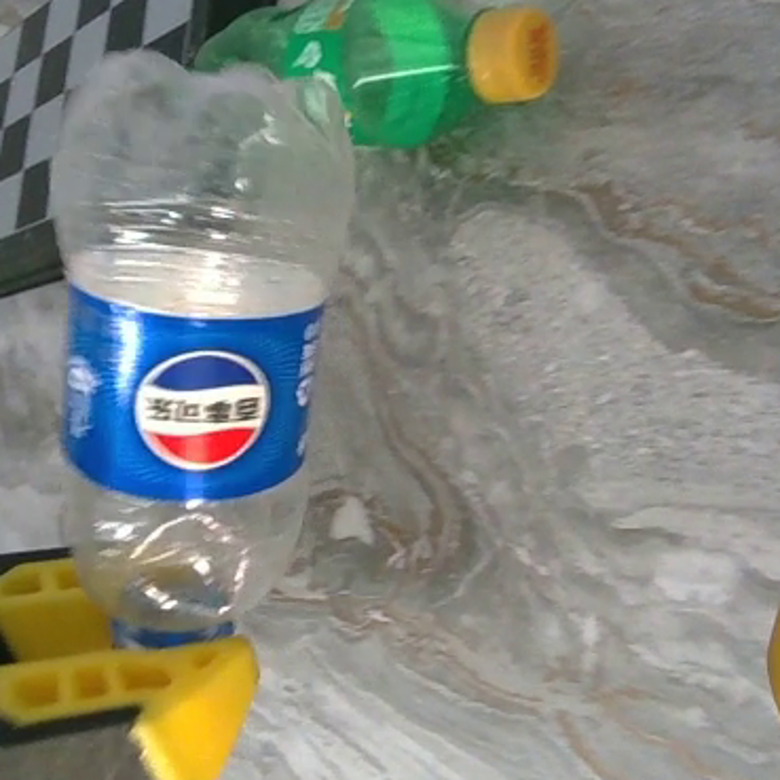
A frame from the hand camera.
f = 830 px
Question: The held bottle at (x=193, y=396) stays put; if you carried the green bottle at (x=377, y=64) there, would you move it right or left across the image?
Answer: Left

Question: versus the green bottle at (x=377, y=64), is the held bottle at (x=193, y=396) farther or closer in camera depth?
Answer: Closer

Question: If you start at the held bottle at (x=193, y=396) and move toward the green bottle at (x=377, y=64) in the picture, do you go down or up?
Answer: Up

